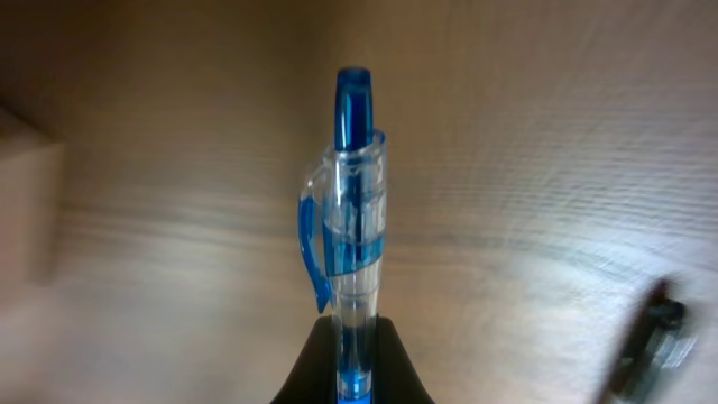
- i need the depth for point (384, 312)
Use metres. Reply in plain English.
- 0.16 m.
- What distance separates point (571, 137) from the camera, in metres? Reply in plain English.
- I'd estimate 0.10 m.
- I need to know: is point (324, 64) over 0.05 m from the camera?
- Yes
- How far is point (273, 284) from where the picture was taken, in metres? Reply in plain English.
- It's roughly 0.17 m from the lens.
- Point (690, 373) is how far from the camera, in metres? Reply in plain English.
- Point (690, 373) sits about 0.13 m away.
- Estimate the camera's range to point (114, 122). Use metres. Reply in plain English.
- Around 0.14 m.
